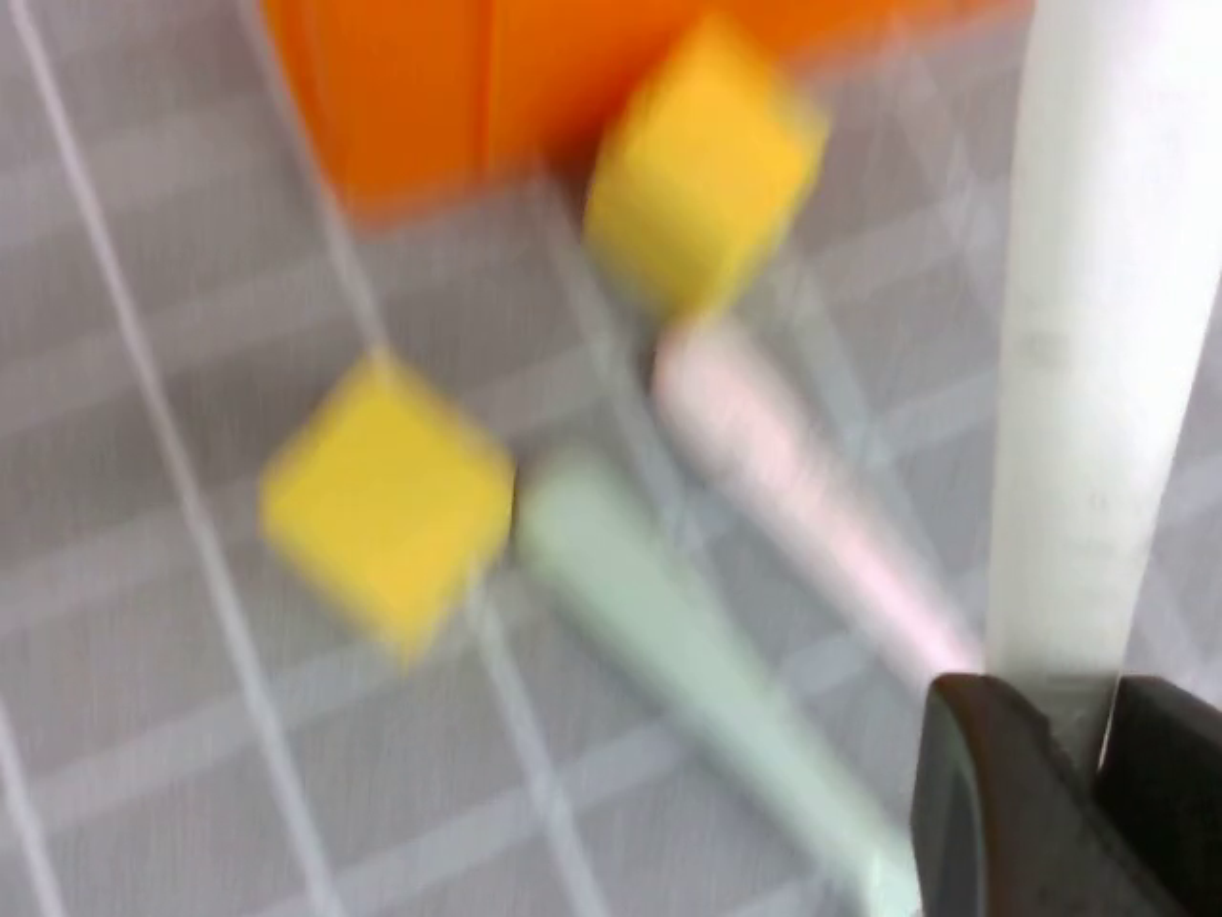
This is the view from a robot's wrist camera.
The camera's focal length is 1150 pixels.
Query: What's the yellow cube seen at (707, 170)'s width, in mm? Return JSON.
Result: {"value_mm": 45}
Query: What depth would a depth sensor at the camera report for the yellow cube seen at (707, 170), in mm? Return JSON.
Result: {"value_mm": 268}
